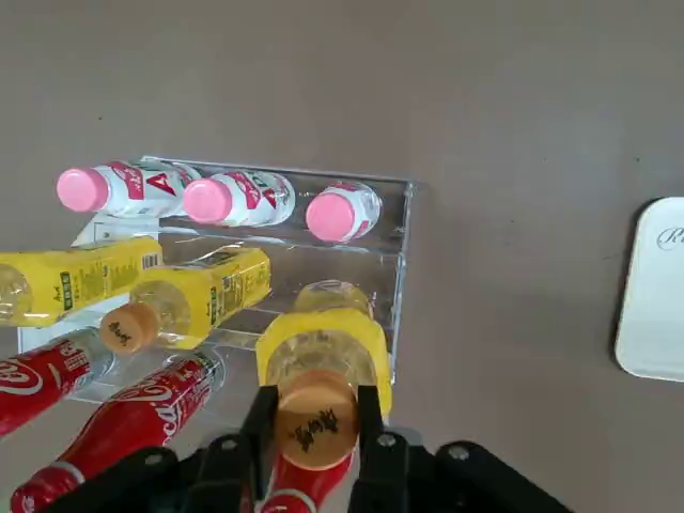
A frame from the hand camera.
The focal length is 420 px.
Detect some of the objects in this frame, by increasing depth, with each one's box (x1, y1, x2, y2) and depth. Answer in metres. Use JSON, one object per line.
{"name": "red Coca-Cola bottle", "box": [261, 454, 353, 513], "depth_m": 0.274}
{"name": "red Coca-Cola bottle", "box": [11, 349, 226, 513], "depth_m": 0.294}
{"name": "red Coca-Cola bottle", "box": [0, 328, 114, 436], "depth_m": 0.298}
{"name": "pink cap bottle", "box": [306, 182, 382, 243], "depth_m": 0.356}
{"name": "pink cap bottle", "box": [57, 168, 109, 212], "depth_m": 0.367}

